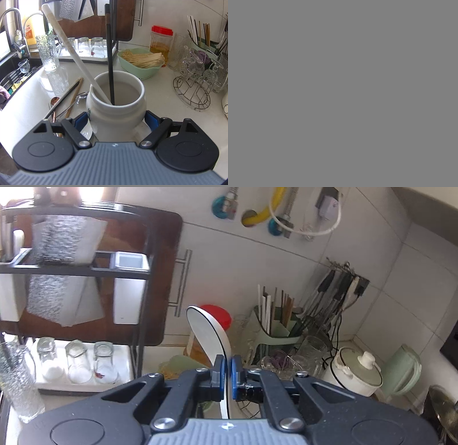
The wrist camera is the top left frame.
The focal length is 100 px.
Looking at this photo, what's the depth of pixel (171, 22)? Report lengths in cm. Leave out the unit. 35.7
The red-lidded jar located at (161, 41) farther than the white ceramic jar located at (117, 113) by? Report lengths in cm. Leave out the unit. 25.9
How far away does the metal spoon located at (82, 95) sit from the point where this was shot? Report lengths in cm. Leave out the unit. 27.4
